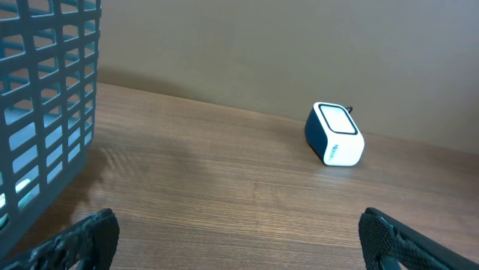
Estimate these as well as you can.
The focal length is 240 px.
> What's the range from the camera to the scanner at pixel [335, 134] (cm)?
46.8
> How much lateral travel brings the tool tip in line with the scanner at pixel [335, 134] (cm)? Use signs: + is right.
+18.2
